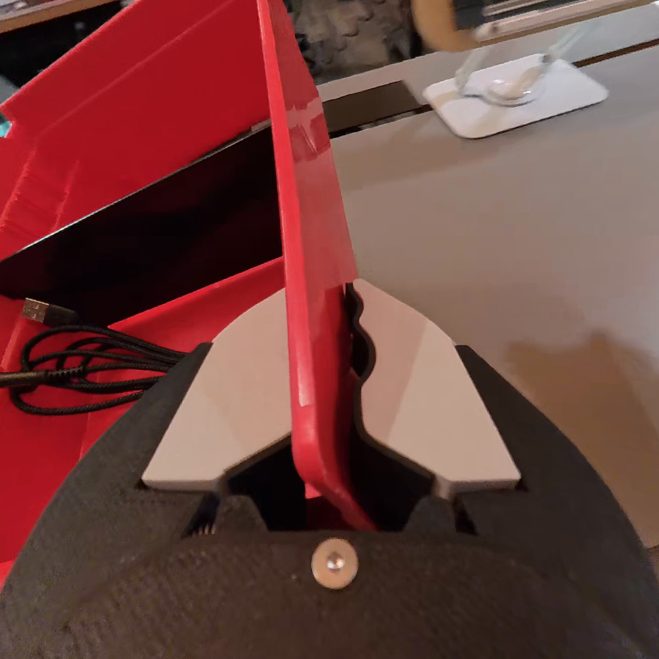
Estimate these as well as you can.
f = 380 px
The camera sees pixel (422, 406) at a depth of 8 centimetres.
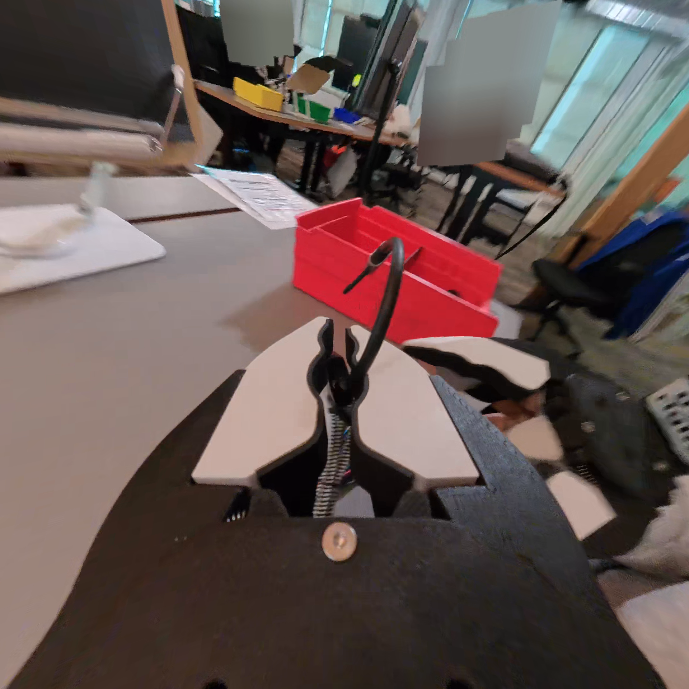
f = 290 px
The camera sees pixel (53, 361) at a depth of 25 centimetres.
